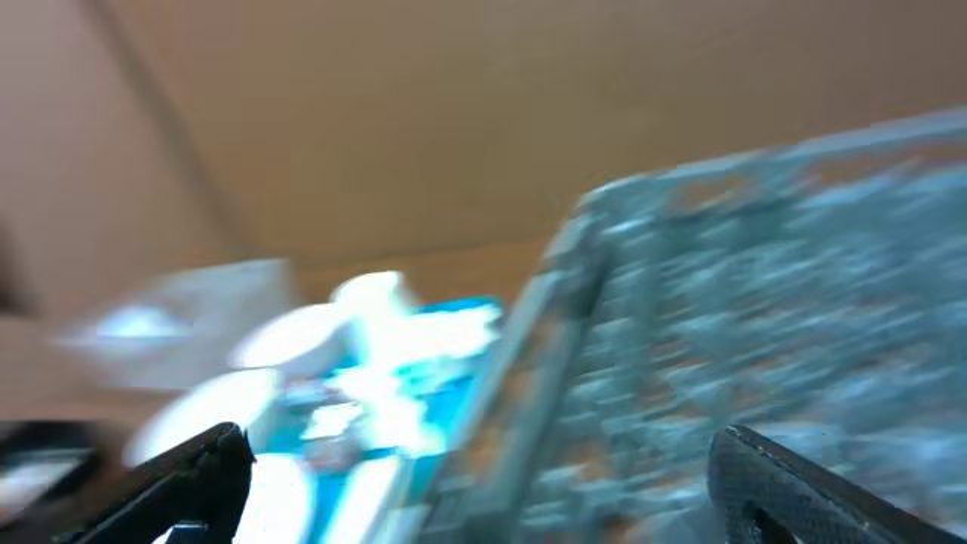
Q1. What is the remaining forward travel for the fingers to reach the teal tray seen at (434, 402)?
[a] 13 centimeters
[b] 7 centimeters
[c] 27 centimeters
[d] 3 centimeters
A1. c

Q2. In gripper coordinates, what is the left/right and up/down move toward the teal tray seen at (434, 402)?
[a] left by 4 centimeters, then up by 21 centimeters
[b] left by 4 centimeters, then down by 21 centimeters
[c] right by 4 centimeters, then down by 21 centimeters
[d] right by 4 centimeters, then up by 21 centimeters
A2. b

